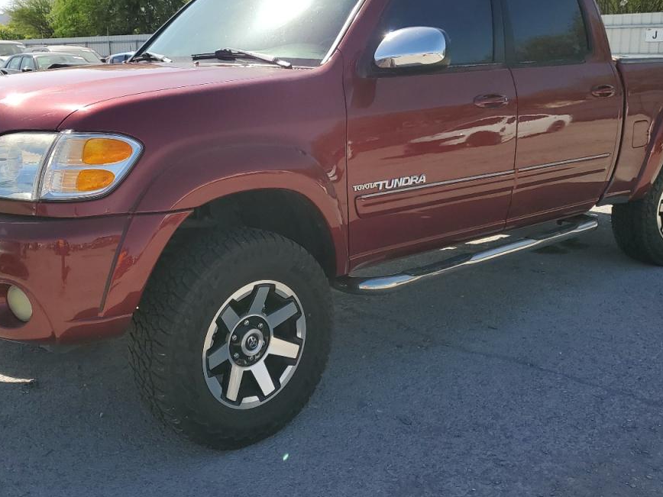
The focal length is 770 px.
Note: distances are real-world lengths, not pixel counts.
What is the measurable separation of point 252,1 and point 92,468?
2377mm

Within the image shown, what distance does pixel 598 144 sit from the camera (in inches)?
182

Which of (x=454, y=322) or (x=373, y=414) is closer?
(x=373, y=414)

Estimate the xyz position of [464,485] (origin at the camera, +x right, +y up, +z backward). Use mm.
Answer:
(478, -861, -2843)

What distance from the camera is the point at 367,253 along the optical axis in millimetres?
3509

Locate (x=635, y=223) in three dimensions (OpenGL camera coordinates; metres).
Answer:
(2.04, 0.17, -5.31)

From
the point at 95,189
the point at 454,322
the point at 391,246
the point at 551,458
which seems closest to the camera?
the point at 95,189

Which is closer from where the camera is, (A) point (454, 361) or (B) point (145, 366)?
(B) point (145, 366)

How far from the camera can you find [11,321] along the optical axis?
2627 millimetres

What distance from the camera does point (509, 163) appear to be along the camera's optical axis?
13.2 feet

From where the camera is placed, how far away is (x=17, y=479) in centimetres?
281

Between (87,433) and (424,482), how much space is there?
1.38 meters

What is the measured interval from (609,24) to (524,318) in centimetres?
1842

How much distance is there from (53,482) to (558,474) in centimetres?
187

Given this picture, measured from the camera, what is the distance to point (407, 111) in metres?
3.44

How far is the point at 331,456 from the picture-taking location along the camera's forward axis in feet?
9.92

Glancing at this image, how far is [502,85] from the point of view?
12.9 ft

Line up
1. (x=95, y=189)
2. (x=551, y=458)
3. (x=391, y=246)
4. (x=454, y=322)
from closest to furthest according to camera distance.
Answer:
(x=95, y=189) → (x=551, y=458) → (x=391, y=246) → (x=454, y=322)

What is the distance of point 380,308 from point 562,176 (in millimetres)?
1309

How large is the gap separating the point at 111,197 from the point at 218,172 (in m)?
0.40

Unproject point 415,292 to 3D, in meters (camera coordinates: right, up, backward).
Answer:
(0.54, -0.29, -5.03)

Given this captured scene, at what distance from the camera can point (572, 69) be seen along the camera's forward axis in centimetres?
440

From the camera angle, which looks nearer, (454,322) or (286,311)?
(286,311)
